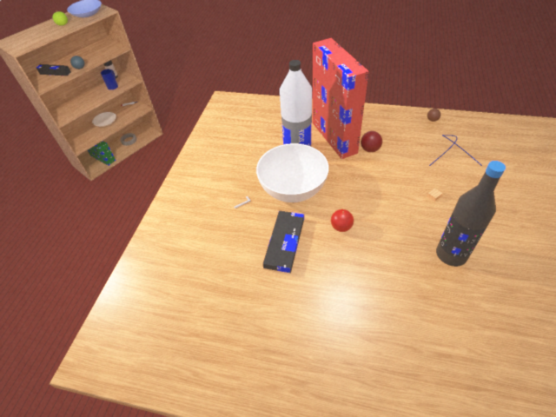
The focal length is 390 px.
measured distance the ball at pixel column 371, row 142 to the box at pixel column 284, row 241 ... 16.9 inches
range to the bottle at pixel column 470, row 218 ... 31.6 inches
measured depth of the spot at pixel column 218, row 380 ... 31.6 inches
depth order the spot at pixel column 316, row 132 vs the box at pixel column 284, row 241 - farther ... the spot at pixel column 316, row 132
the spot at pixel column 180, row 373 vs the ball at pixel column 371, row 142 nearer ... the spot at pixel column 180, row 373
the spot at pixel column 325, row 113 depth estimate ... 47.0 inches
